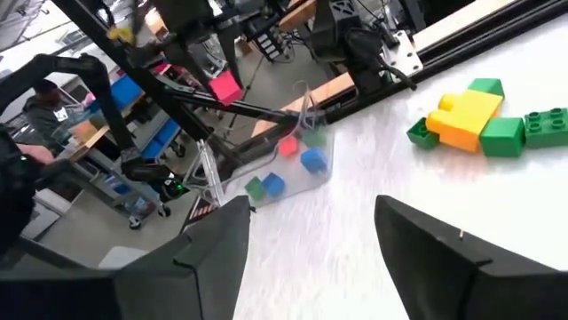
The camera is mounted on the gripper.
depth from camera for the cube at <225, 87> 37.6 cm.
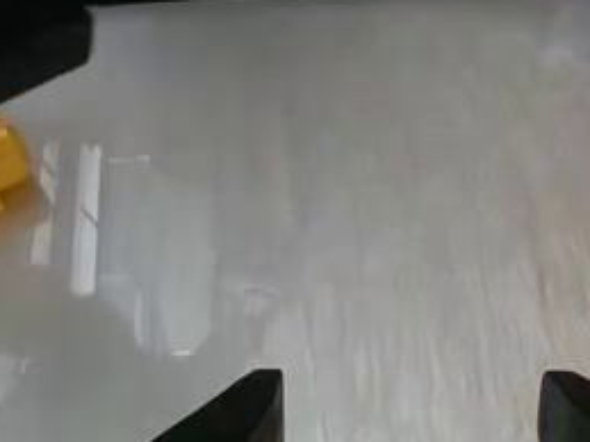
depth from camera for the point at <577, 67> 39.0 cm.
